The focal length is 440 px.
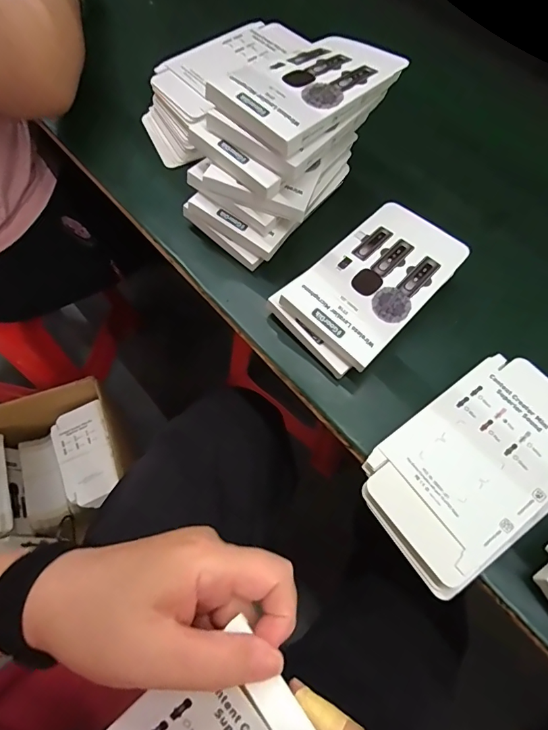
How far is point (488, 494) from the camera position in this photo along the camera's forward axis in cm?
35.6

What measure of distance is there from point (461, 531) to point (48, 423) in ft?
2.935

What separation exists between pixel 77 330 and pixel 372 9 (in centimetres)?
121.0

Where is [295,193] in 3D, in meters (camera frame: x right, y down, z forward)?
(0.020, -0.162, 0.414)

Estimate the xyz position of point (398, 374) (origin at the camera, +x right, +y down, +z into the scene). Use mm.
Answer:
(123, 10, 434)

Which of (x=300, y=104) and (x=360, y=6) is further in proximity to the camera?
(x=360, y=6)

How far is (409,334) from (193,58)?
448 mm

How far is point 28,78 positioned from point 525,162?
0.555 meters

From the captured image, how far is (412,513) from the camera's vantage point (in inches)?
13.95

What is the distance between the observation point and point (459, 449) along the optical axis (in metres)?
0.371

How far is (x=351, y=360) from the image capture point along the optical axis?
15.61 inches

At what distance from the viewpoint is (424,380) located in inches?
16.70

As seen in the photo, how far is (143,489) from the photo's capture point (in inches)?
19.54

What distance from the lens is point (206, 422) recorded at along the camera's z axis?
527 mm

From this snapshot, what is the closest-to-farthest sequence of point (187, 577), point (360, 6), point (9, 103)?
point (187, 577) < point (9, 103) < point (360, 6)

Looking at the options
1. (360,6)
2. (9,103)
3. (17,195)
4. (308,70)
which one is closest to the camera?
(308,70)

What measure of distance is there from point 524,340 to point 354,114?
0.270m

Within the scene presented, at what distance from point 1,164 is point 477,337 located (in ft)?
2.054

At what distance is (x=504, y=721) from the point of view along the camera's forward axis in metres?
0.890

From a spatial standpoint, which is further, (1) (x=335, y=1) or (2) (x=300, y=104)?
(1) (x=335, y=1)

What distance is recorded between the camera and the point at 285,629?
21.5cm

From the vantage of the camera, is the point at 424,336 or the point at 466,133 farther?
the point at 466,133

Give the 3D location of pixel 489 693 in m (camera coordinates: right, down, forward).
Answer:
(0.450, 0.687, 0.916)
